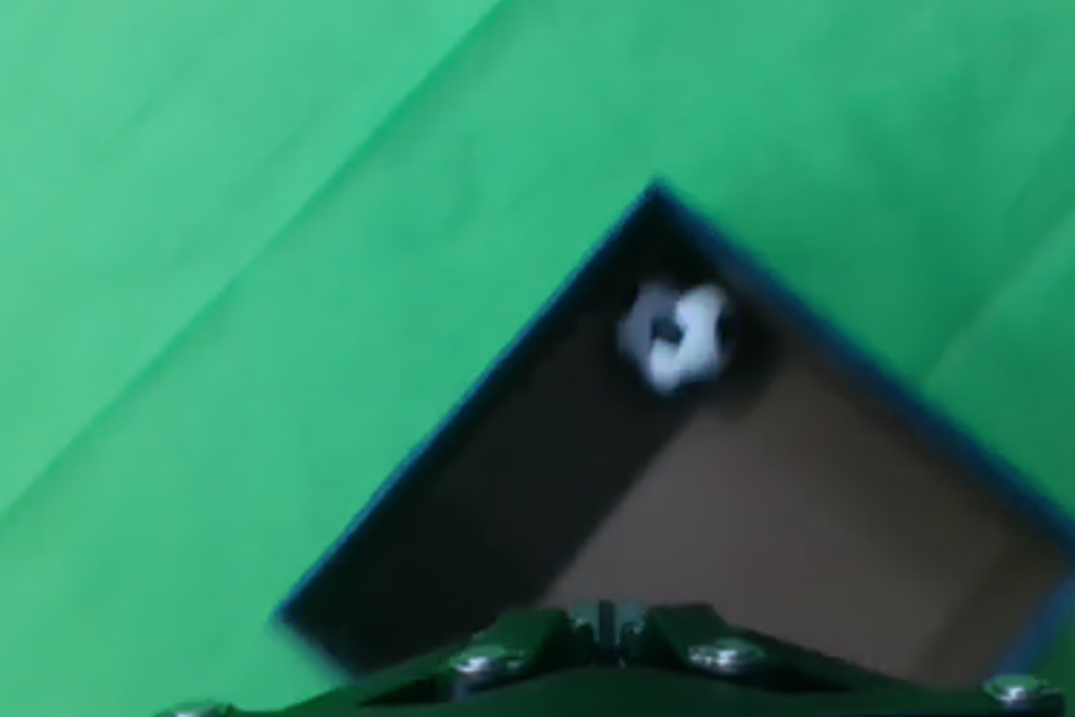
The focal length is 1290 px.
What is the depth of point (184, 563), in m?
0.385
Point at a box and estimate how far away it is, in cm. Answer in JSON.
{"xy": [778, 494], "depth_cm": 38.6}
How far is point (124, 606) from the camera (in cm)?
38.3
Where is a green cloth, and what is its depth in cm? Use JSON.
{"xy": [216, 53], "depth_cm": 40.7}
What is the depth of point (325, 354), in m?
0.395
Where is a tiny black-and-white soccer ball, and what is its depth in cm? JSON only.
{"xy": [669, 334], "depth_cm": 35.7}
